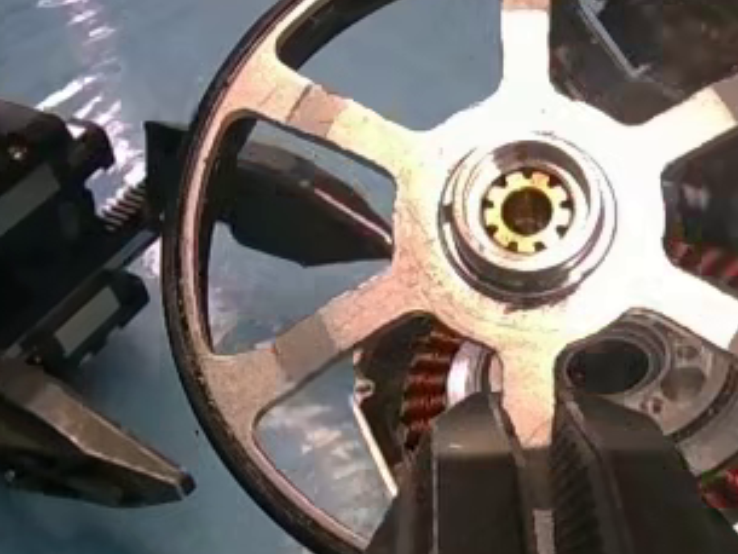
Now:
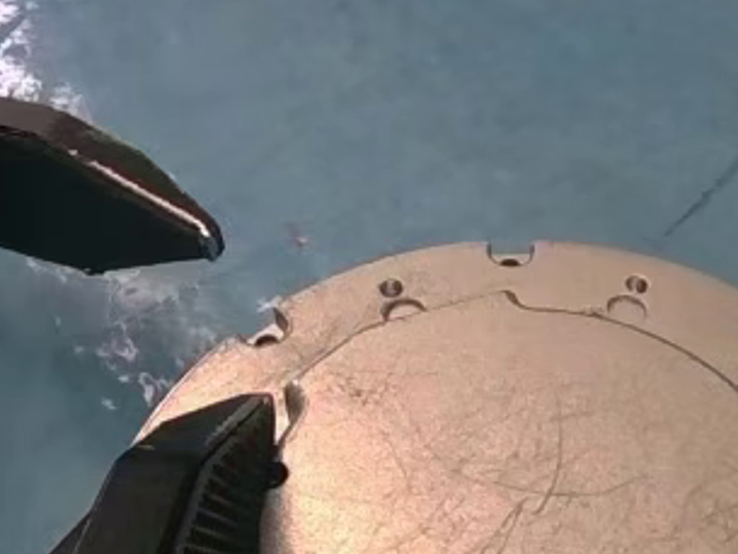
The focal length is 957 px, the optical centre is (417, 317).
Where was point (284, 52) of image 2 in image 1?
[424, 104]
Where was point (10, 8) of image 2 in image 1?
hidden
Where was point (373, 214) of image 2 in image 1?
hidden
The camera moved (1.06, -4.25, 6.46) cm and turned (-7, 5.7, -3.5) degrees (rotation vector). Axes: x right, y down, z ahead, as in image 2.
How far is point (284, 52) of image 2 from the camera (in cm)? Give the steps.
Same point in image 1: (424, 104)
Lens distortion: small
Without the rotation = (424, 104) rotated by (7, -5.7, 3.5) degrees = (344, -26)
Shift in y = -26 - 52 = -78 px
Pixels from centre = -26 - 317 = -343 px
Depth = (focal length * move down - pixels from centre * move ahead) / shift = (957 * (-4.25) - (-343) * 6.46) / (-78) = (-4067.25 - (-2215.78)) / (-78) = -1851.47 / (-78) = 23.7 cm
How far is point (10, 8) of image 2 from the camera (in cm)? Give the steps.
Same point in image 1: hidden, so can't triangulate
Depth ≈ 27.6 cm
